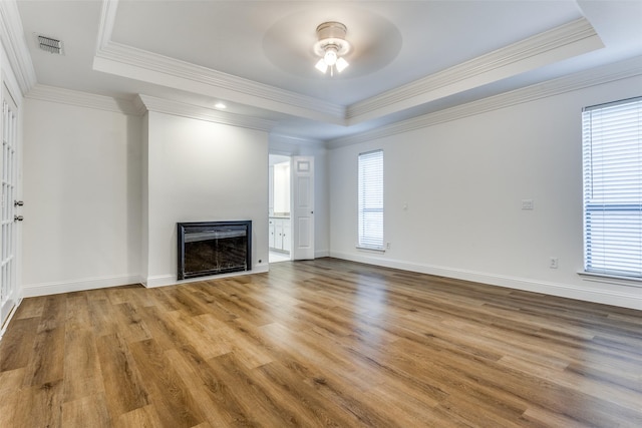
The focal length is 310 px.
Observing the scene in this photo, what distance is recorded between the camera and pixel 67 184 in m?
4.01

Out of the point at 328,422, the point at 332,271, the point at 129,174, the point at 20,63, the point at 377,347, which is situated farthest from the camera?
the point at 332,271

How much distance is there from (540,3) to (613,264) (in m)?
2.77

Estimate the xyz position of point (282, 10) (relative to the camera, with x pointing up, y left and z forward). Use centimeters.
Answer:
(182, 35, 280)

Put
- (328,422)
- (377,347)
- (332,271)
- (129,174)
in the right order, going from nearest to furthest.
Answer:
(328,422) → (377,347) → (129,174) → (332,271)

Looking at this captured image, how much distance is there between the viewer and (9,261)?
3.15 metres

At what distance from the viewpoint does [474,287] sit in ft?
13.8

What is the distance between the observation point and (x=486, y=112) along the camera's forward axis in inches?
173

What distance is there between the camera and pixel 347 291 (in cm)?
399

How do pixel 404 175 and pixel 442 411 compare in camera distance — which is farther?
pixel 404 175

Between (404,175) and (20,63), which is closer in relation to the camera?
(20,63)

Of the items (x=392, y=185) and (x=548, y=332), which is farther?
(x=392, y=185)

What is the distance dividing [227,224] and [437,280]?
3313mm

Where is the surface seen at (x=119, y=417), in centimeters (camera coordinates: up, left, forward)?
(-100, 99, 154)

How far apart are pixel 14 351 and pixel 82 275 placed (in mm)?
2033

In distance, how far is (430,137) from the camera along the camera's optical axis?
16.6 ft

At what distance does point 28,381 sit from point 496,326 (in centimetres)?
343

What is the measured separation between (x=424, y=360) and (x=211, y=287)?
10.00ft

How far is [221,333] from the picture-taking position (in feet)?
8.58

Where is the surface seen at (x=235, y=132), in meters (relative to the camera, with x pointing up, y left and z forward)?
(1.30, 1.37, 5.00)

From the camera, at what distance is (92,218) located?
4.18 metres

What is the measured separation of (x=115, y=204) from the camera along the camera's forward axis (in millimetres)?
4340

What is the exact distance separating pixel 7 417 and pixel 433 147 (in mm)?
5275
